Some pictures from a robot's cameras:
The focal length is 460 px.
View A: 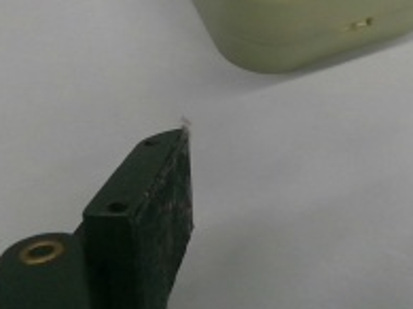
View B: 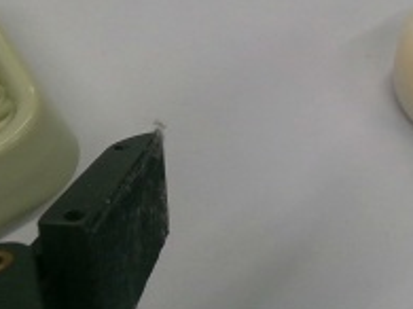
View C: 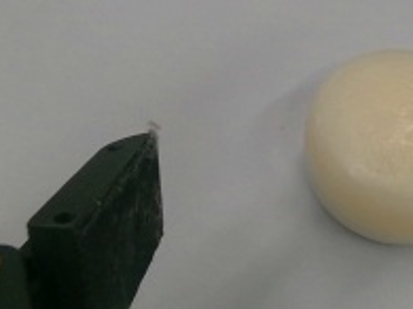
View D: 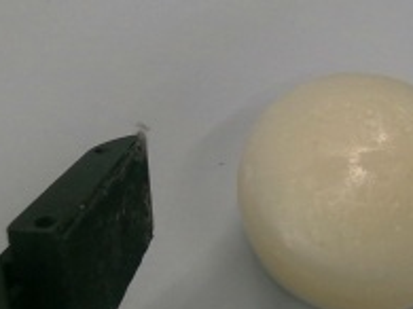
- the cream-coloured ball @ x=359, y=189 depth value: 11.3 centimeters
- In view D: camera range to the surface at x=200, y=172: 16.0 centimeters
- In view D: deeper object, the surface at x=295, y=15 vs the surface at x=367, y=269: The surface at x=295, y=15
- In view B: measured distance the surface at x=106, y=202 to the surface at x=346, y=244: 10.4 centimeters
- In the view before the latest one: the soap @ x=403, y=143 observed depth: 13.8 centimeters
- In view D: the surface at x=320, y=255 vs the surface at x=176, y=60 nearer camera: The surface at x=320, y=255
